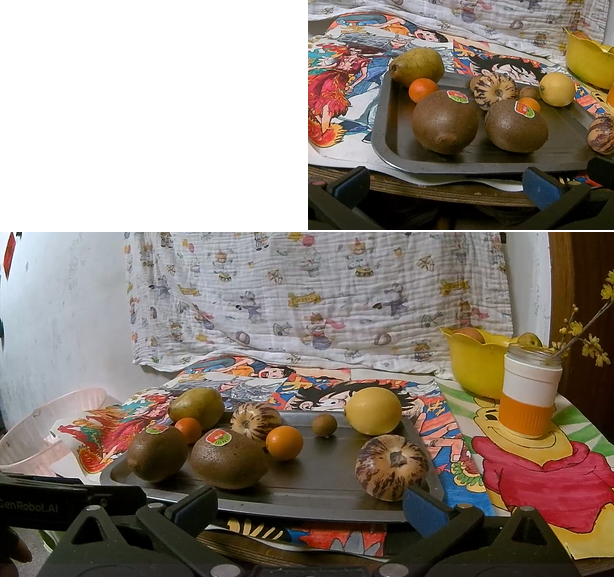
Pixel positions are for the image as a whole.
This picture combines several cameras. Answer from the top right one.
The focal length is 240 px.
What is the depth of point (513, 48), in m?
0.599
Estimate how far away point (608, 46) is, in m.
0.577
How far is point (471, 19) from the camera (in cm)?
56.8
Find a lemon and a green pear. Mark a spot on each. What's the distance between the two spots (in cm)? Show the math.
Lemon: pixel (557, 89), depth: about 33.5 cm
Green pear: pixel (416, 67), depth: about 27.8 cm
Difference in the image plane: about 20.2 cm
Depth difference = 33.5 - 27.8 = 5.7 cm
Total distance = sqrt(difference in the image plane^2 + depth difference^2) = sqrt(20.2^2 + 5.7^2) = 21.0 cm
